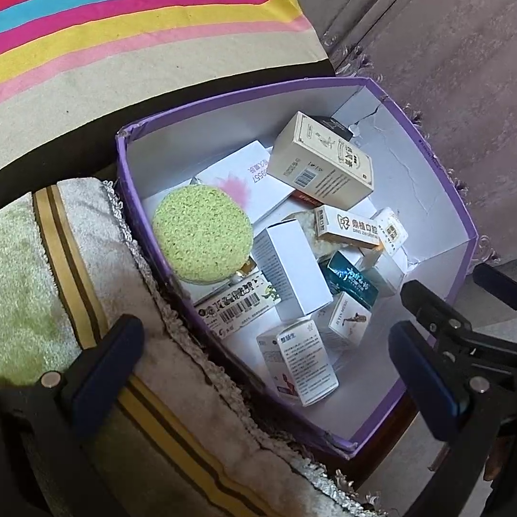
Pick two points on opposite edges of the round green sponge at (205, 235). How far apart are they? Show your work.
Actual size ≈ 7.7 cm
Endpoints: (181, 187), (226, 277)
Size in the image = √((226 − 181)² + (277 − 187)²) = 101 px
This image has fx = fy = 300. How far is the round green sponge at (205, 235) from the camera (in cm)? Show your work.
Depth = focal length × actual size / size in the image = 300 × 7.7 / 101 = 22.9 cm
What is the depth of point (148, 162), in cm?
19.5
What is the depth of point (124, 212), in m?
0.141
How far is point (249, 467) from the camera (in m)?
0.087
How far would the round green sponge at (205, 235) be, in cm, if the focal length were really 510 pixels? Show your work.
Depth = focal length × actual size / size in the image = 510 × 7.7 / 101 = 38.9 cm
